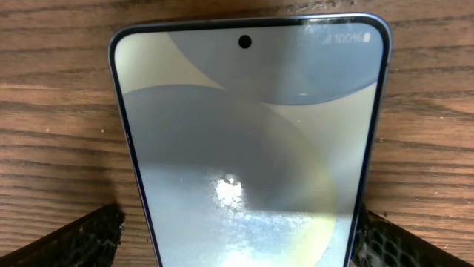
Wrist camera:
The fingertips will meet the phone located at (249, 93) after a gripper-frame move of 0.2 inches to the right, 2.0 inches up and 0.1 inches back.
